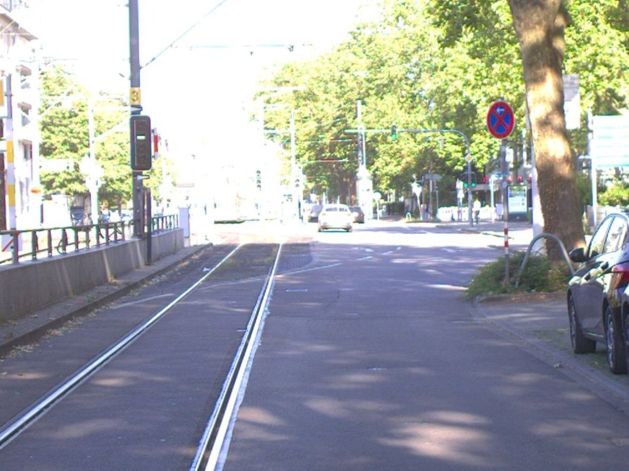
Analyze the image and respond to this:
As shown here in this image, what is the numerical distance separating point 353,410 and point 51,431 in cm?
235

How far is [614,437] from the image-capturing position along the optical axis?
13.8 m

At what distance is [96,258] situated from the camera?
35.4 meters

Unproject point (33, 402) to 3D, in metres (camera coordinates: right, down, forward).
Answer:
(-2.13, 1.25, 16.30)

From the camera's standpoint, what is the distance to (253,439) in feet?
44.1

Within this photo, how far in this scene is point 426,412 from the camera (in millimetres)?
15255

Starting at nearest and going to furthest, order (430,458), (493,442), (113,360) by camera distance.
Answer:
(430,458) → (493,442) → (113,360)

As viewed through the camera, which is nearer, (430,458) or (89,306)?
(430,458)

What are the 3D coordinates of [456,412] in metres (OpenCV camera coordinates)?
(1.00, 1.24, 15.20)

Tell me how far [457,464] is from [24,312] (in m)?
14.6

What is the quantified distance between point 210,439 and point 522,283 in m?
19.6

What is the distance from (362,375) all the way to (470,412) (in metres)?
3.19

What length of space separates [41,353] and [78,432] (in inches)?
292

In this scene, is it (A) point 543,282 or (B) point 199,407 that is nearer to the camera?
(B) point 199,407

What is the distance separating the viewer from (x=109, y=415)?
15027 mm

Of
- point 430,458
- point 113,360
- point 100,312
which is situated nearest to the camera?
point 430,458

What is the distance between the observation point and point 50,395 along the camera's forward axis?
55.6 feet

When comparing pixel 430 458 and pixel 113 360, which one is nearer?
pixel 430 458

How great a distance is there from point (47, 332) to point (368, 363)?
19.1ft

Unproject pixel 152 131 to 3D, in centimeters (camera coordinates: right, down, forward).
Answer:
(-387, -246, 5152)

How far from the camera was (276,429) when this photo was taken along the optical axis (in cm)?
1406

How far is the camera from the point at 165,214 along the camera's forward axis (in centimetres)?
5172

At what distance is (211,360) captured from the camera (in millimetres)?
20228
